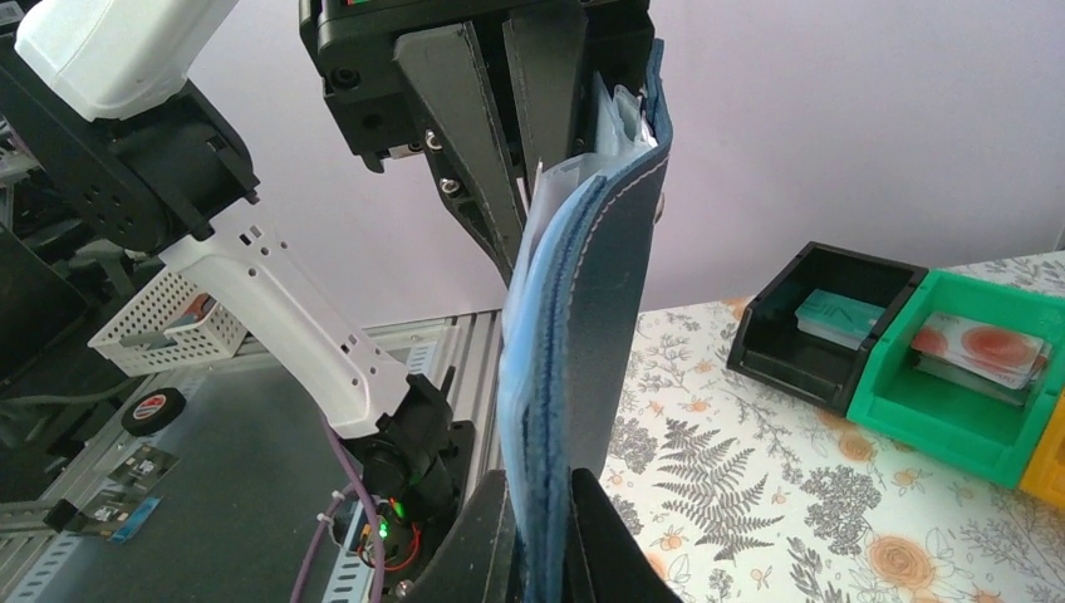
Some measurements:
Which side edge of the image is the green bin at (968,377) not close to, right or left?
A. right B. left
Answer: B
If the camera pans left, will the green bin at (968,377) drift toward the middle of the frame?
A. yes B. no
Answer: B
